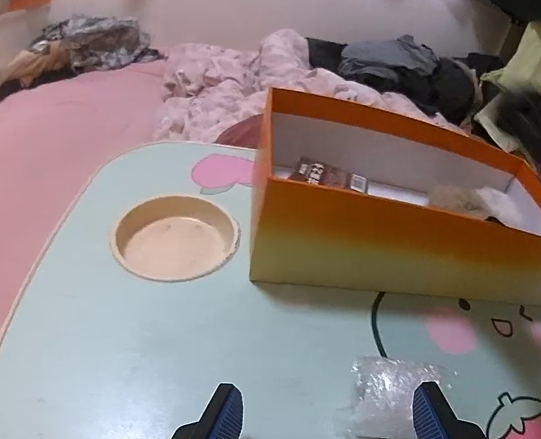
distance from camera to the plastic wrap located at <386, 397> (centimeters) = 13.2
camera-to-orange box located at <416, 245> distance (centimeters) = 18.6
the surface at <137, 78> depth value (centimeters) = 106.5
